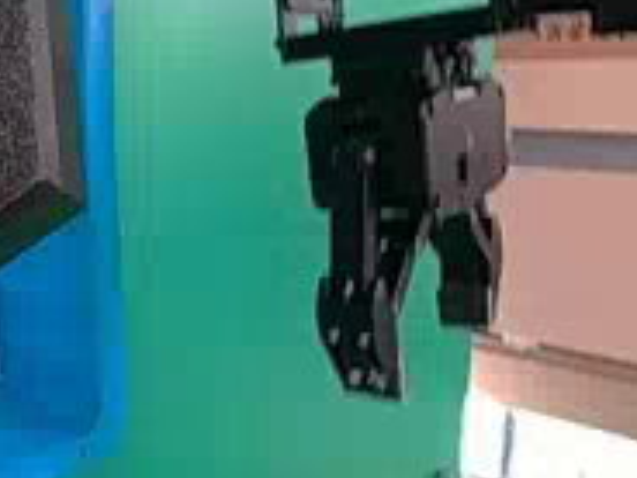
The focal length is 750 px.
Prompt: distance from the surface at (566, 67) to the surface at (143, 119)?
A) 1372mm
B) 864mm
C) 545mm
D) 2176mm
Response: D) 2176mm

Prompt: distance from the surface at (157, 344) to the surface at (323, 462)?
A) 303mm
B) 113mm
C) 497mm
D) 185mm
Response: A) 303mm

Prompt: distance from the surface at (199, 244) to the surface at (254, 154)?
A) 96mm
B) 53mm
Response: A) 96mm

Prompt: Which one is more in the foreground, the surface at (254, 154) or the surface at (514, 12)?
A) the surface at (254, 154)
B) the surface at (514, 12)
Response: B) the surface at (514, 12)

